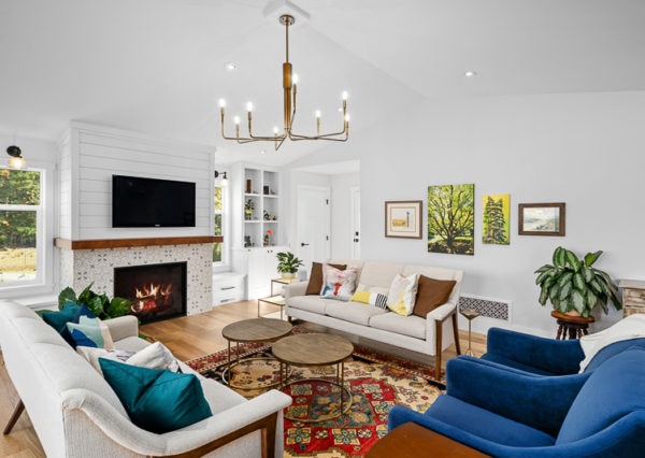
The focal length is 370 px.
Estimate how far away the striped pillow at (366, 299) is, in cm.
395.3
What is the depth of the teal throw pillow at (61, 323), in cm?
224.8
